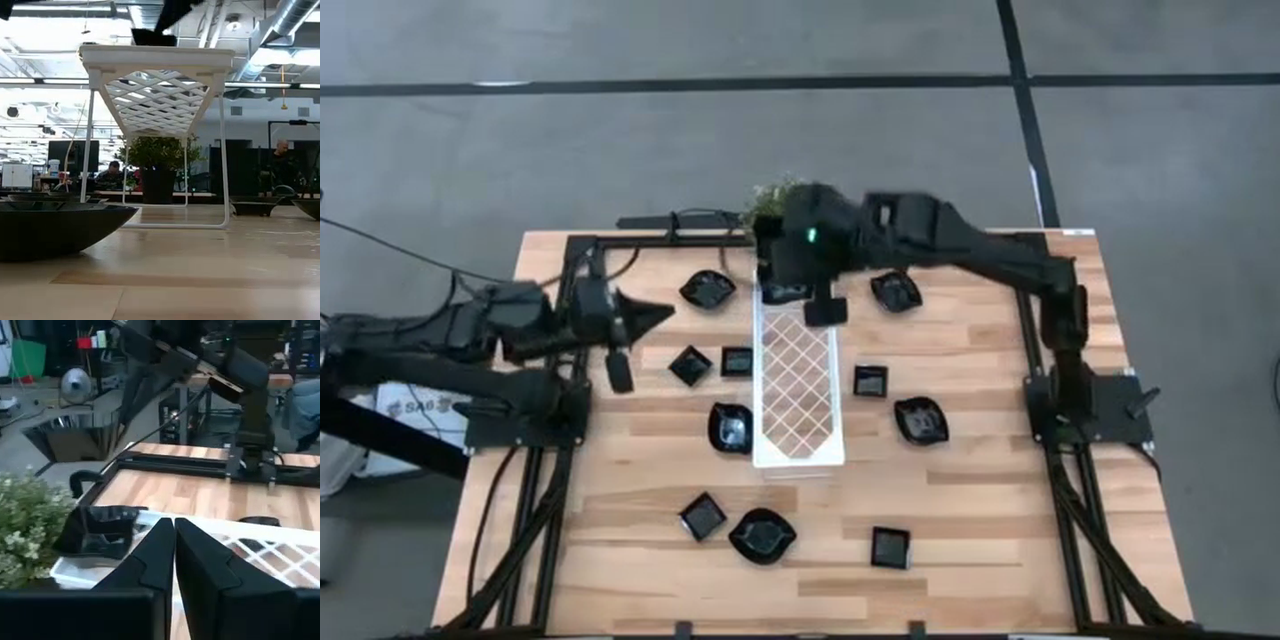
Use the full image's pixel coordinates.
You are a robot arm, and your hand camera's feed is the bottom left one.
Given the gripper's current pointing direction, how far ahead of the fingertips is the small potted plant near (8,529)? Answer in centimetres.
~21.9 cm
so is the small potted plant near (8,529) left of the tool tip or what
Yes
